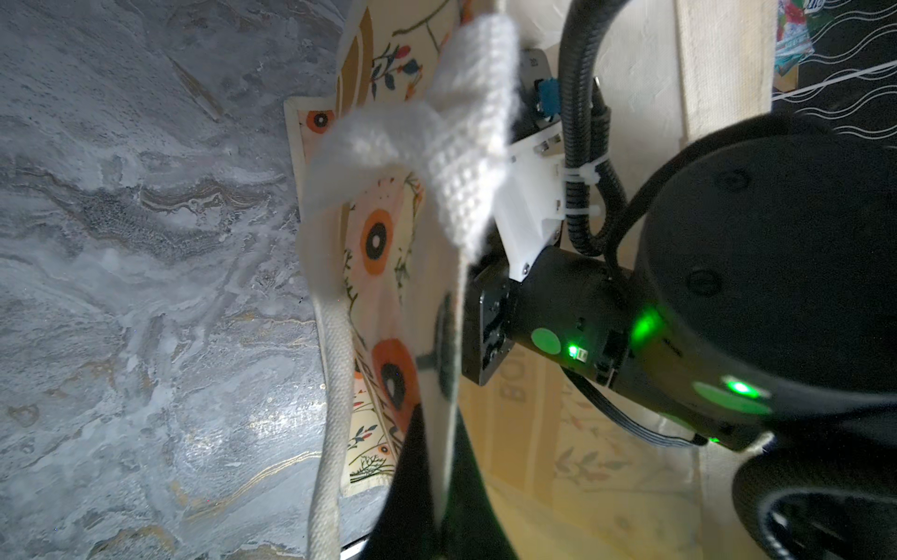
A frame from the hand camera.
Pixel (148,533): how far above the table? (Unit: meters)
approx. 0.000 m
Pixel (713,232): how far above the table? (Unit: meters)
approx. 0.295 m
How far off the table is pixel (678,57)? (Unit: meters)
approx. 0.230 m
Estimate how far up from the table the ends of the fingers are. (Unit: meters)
approx. 0.245 m
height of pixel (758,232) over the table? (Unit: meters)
approx. 0.301 m
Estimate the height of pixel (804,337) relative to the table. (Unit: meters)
approx. 0.309 m
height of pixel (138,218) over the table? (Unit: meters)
approx. 0.000 m
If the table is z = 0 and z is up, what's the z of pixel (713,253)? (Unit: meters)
approx. 0.296 m
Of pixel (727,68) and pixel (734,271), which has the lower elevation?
pixel (727,68)
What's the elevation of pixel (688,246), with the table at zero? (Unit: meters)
approx. 0.292 m
